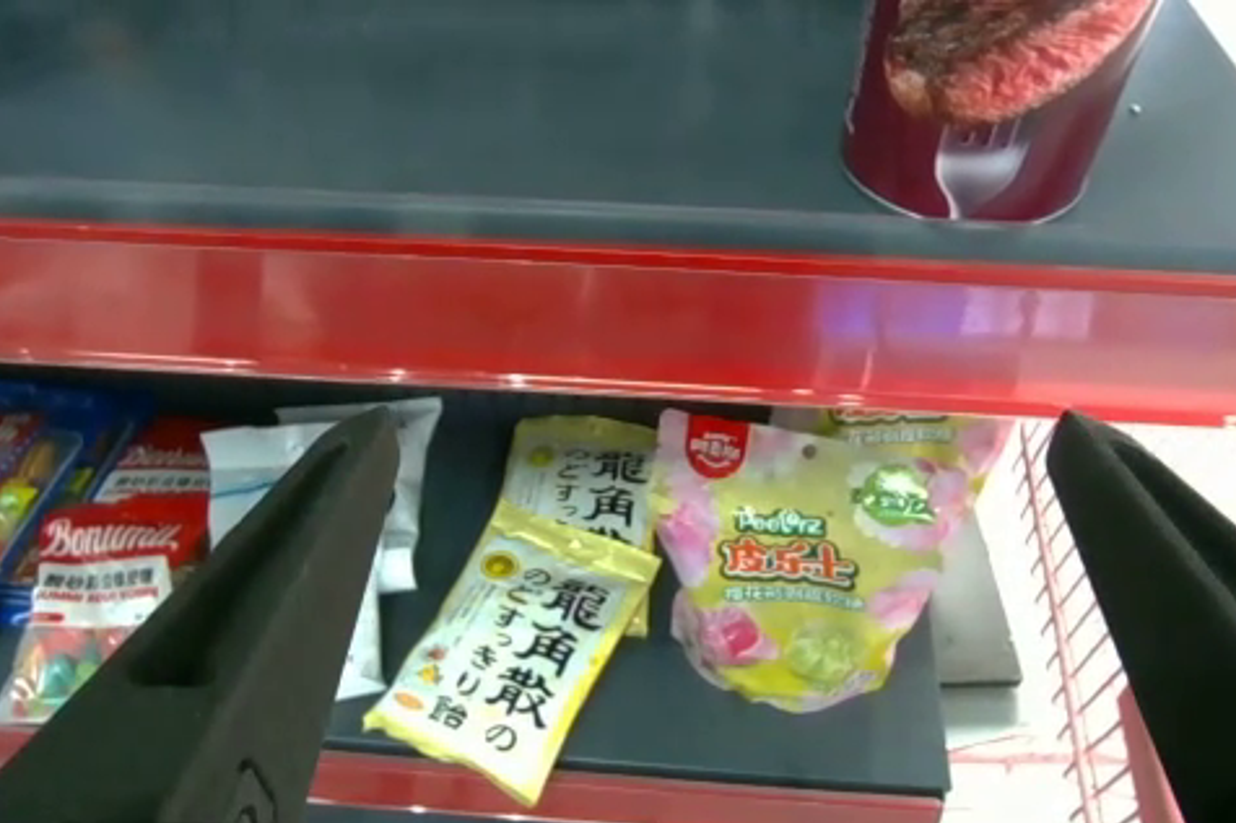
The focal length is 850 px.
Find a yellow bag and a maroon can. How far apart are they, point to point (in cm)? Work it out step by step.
Yellow bag: at (497, 673), depth ≈ 56.2 cm
Maroon can: at (988, 86), depth ≈ 19.2 cm
Difference across the image ≈ 28.7 cm
Depth difference = 56.2 - 19.2 = 37.0 cm
Distance = √(difference across the image² + depth difference²) = √(28.7² + 37.0²) = 46.8 cm
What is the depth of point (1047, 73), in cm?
18.8
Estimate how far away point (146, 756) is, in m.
0.068
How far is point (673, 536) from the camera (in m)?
0.511
